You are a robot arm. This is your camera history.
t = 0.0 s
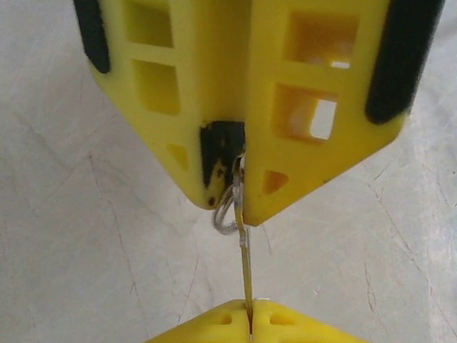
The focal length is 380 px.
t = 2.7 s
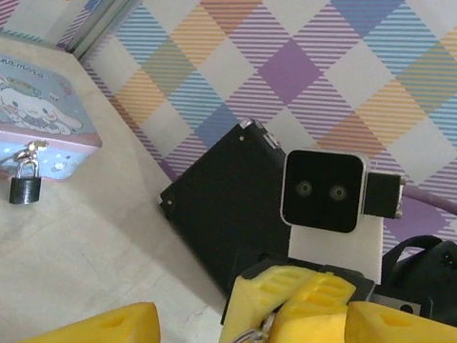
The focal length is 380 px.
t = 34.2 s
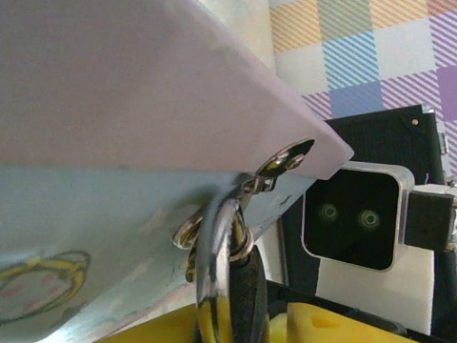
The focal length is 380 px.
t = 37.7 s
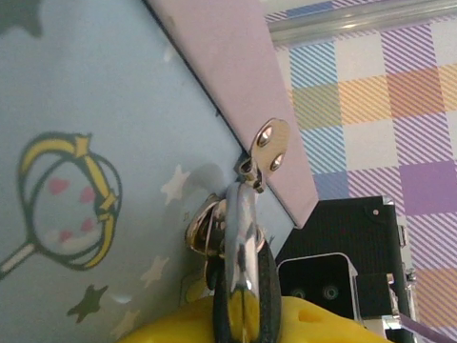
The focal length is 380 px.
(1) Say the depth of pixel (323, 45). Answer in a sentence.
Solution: That's 740 millimetres.
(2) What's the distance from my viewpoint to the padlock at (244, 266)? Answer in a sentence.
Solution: The padlock at (244, 266) sits about 70 millimetres away.
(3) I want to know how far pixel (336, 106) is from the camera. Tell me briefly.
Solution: About 699 millimetres.
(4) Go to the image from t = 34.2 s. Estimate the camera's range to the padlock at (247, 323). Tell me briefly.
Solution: About 68 millimetres.
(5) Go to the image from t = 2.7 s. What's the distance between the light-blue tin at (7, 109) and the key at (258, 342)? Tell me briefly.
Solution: Roughly 385 millimetres.
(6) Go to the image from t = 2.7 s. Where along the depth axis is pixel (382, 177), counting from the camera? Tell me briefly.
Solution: Approximately 188 millimetres.
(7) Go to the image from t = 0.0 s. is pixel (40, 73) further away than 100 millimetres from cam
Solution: yes
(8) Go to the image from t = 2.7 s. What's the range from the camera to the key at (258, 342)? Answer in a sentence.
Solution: It's 115 millimetres away.
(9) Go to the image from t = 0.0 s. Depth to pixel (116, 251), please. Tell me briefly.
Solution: 267 millimetres.
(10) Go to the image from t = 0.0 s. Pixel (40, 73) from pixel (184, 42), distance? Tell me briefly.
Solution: About 262 millimetres apart.
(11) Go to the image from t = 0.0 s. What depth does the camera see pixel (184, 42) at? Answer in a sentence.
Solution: It's roughly 64 millimetres from the lens.
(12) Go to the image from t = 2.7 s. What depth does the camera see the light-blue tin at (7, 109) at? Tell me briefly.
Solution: Maybe 395 millimetres.
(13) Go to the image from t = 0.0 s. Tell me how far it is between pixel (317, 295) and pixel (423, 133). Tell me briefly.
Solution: roughly 129 millimetres
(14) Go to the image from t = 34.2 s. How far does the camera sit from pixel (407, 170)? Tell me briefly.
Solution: Approximately 160 millimetres.
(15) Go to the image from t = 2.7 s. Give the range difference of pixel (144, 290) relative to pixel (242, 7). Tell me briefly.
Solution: Approximately -228 millimetres.
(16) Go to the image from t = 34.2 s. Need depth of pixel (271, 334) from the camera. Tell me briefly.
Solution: 130 millimetres.
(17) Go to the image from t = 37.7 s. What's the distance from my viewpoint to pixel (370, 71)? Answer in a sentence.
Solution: Its depth is about 695 millimetres.
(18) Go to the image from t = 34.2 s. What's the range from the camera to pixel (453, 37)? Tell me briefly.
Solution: Maybe 584 millimetres.
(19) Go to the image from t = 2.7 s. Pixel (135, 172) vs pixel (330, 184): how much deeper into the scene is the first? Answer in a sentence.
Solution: Pixel (135, 172) is farther by 456 millimetres.
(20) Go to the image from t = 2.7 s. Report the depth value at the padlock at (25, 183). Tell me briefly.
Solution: Close to 415 millimetres.
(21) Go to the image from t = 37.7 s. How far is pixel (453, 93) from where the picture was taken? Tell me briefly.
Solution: Looks like 635 millimetres.
